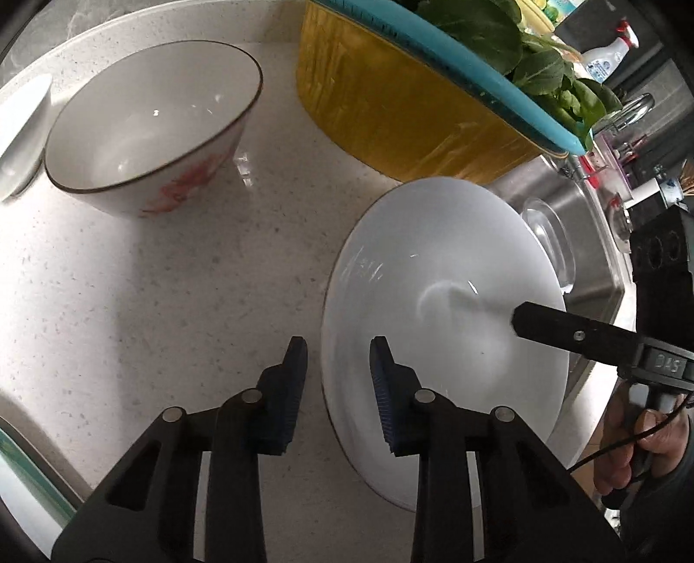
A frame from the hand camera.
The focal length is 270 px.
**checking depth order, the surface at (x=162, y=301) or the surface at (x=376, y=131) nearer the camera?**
the surface at (x=162, y=301)

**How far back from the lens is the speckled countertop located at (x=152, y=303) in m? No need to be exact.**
0.13 meters

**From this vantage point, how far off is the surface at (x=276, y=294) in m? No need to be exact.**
0.16 meters

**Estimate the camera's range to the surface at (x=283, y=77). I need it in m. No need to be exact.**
0.22 meters

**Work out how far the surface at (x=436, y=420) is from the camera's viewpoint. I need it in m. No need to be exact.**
0.06 meters

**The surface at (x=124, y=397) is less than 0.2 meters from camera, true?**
yes

